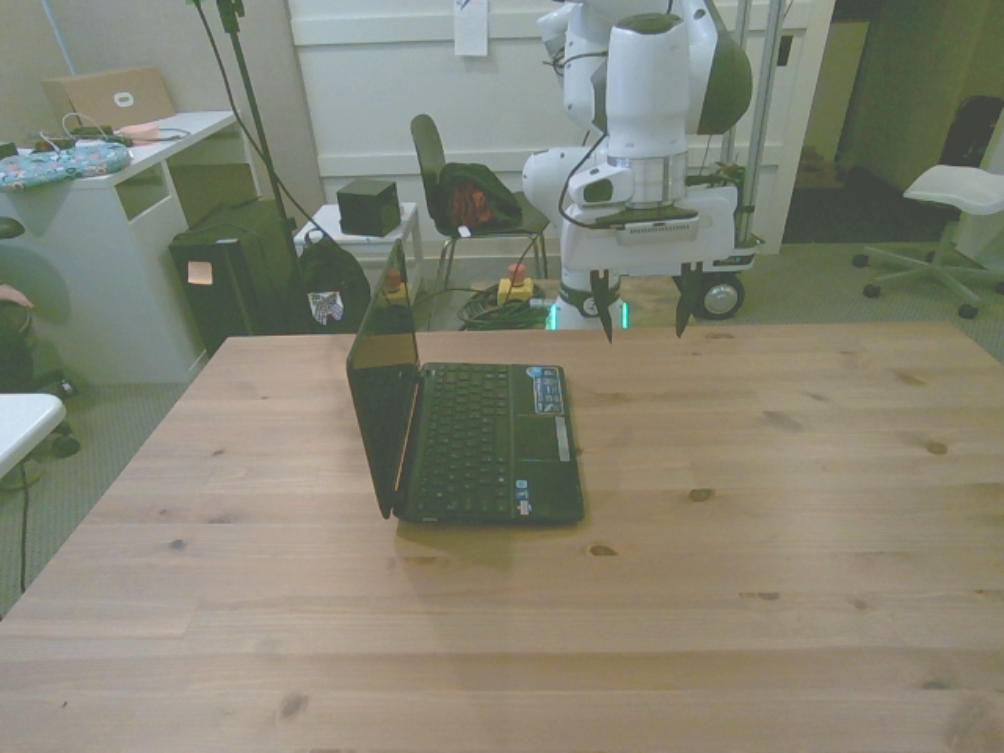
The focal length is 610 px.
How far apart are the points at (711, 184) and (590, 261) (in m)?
0.155
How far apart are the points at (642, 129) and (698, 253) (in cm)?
15.7
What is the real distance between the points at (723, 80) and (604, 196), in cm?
18.4
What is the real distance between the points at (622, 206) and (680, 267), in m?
0.112
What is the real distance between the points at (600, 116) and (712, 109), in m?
0.127
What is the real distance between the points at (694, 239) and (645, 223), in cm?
5.8
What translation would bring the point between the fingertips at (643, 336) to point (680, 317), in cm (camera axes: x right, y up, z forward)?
3.8, 2.1, -2.4
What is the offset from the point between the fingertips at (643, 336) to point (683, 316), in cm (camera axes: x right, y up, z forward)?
4.2, 2.3, -2.5
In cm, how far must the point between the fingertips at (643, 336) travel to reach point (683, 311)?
5.7
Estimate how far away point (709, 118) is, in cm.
68.7
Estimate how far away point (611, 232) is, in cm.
68.7
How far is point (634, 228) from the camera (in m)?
0.684
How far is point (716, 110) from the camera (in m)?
0.678
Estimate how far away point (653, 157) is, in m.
0.624
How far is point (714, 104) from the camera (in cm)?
67.3
